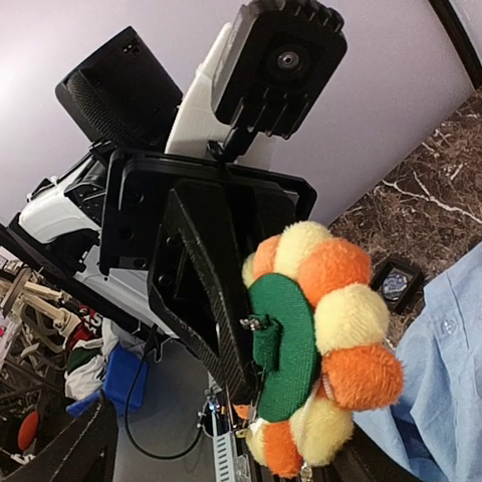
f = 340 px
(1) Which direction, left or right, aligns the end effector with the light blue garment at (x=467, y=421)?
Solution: Should be right.
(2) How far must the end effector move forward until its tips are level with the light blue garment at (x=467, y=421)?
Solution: Looks like 1.9 in.
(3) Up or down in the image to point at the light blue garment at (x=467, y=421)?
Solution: Down from the camera's view.
